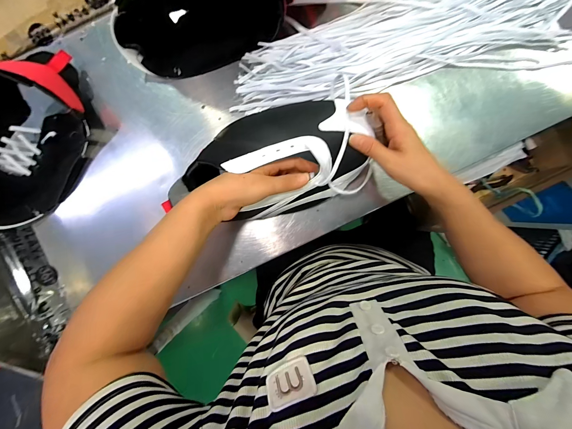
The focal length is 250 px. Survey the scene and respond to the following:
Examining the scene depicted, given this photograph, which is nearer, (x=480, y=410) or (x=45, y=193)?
(x=480, y=410)

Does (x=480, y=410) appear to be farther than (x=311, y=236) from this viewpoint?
No

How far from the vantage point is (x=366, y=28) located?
39.3 cm

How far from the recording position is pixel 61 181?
0.422m

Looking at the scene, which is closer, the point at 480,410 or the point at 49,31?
the point at 480,410

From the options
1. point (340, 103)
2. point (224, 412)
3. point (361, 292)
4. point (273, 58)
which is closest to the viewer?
point (224, 412)

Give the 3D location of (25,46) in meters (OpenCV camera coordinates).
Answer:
(-0.437, -0.282, 0.421)

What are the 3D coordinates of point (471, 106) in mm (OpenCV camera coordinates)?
(303, -177, 409)

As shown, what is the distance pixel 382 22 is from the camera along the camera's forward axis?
393 millimetres

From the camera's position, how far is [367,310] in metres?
0.245

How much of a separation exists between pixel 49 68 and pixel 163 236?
340 mm

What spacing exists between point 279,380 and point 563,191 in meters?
0.824

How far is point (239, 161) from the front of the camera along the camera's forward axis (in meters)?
0.301

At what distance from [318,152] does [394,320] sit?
200 millimetres

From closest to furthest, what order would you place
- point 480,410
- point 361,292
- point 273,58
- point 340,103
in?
1. point 480,410
2. point 361,292
3. point 340,103
4. point 273,58

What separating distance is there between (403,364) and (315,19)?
0.515 metres

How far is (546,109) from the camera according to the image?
40.1 centimetres

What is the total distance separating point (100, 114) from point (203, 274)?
12.72 inches

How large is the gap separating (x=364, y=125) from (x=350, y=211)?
14.6 cm

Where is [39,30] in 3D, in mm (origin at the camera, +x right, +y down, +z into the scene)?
(-405, -303, 412)

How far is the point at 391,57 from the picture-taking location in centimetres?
39.0

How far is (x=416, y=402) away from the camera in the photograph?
0.183 m

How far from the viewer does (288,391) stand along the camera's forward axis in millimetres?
199
